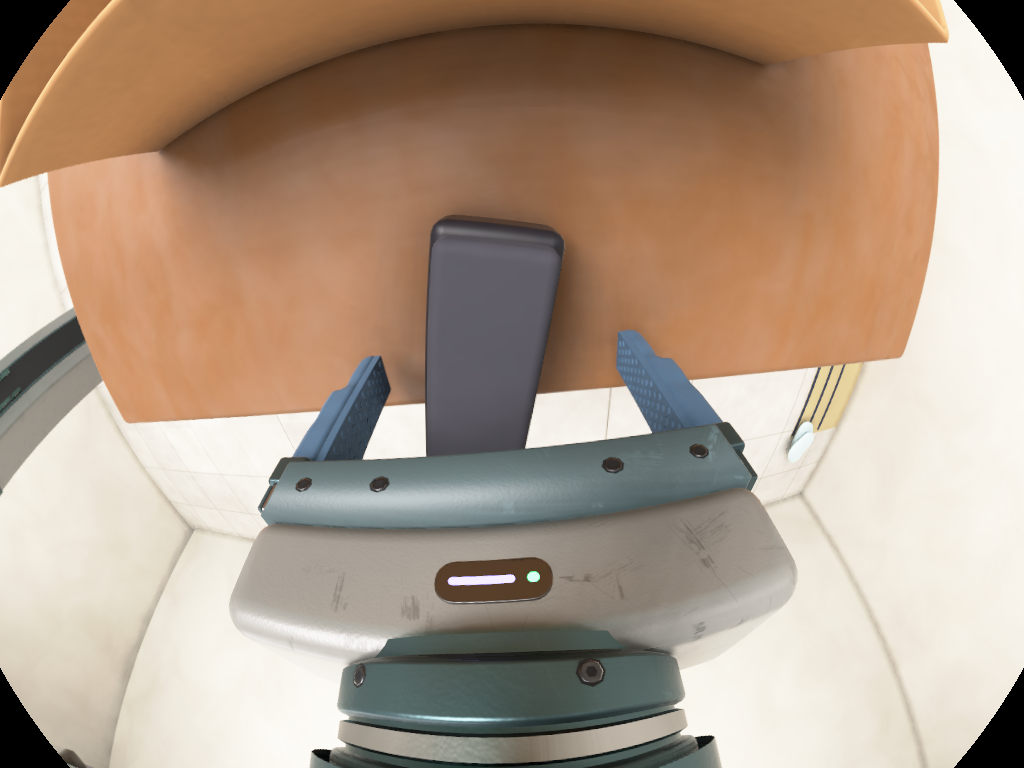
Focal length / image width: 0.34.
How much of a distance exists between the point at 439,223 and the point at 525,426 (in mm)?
89

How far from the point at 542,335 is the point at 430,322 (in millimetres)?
41

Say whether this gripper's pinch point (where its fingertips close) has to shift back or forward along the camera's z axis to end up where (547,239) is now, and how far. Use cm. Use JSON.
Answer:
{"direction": "back", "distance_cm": 4.2}

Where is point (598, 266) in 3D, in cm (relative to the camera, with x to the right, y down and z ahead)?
(4.1, -5.5, 15.6)

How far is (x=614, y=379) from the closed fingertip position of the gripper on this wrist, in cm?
6.8

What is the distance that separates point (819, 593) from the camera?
103.6 cm

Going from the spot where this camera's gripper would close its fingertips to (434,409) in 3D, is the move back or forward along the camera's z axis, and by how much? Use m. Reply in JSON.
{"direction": "back", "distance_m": 0.021}

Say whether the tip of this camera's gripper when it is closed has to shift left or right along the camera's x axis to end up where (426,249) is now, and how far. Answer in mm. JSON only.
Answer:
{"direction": "left", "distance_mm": 33}

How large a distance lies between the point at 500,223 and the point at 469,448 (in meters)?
0.095

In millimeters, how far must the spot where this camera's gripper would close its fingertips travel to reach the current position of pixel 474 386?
30

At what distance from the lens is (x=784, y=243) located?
5.75 inches

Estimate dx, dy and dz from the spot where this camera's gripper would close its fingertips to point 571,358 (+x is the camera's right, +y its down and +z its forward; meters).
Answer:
(0.037, -0.002, 0.019)

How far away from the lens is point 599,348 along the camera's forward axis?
180 mm

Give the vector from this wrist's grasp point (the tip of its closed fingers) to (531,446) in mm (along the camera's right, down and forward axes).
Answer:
(74, 229, 1055)

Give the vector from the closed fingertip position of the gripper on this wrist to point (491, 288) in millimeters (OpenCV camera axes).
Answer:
(-1, -21, -47)

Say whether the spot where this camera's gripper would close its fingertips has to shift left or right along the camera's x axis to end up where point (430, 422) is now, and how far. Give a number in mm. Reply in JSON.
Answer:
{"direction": "left", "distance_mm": 29}

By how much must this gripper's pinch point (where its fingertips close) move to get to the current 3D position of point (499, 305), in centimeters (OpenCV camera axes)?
(0.1, -1.6, -4.4)

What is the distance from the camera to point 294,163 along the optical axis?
0.120 metres

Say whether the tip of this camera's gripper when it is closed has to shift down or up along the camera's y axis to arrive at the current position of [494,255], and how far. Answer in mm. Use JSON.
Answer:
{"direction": "up", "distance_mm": 31}

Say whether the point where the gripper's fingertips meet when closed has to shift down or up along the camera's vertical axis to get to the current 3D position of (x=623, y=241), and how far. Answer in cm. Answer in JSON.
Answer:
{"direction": "up", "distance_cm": 5.5}
